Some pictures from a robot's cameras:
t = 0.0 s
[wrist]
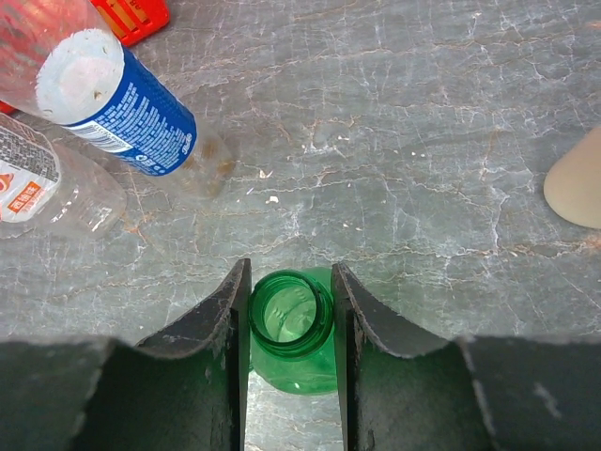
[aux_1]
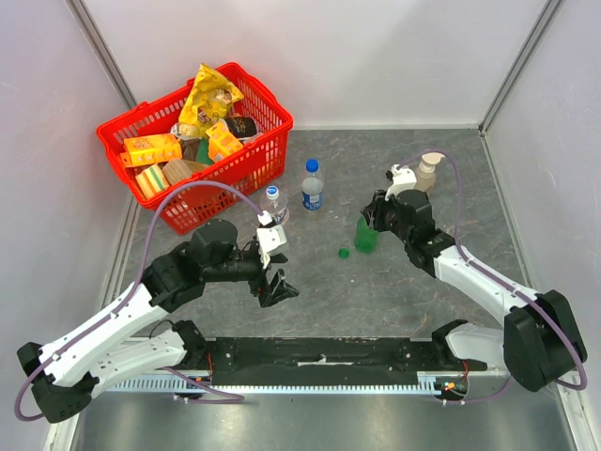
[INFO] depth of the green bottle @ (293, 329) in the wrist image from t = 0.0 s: 13.0 cm
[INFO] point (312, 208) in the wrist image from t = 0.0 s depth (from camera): 29.7 cm
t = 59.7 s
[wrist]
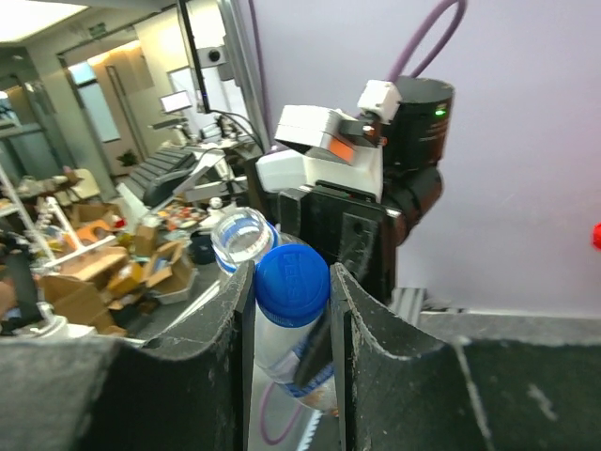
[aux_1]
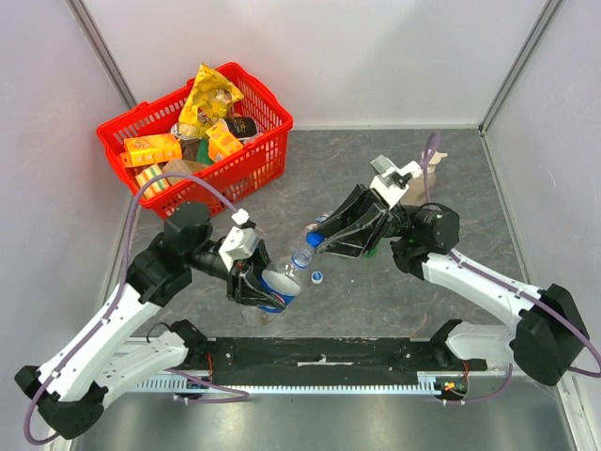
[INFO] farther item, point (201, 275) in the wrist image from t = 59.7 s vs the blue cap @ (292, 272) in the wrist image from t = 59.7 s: point (201, 275) in the wrist image from t = 59.7 s
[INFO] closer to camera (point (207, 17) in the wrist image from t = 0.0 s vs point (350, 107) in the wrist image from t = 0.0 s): point (350, 107) in the wrist image from t = 0.0 s
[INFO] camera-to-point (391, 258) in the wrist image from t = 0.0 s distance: 27.3 cm
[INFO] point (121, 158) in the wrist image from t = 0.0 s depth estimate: 23.2 cm
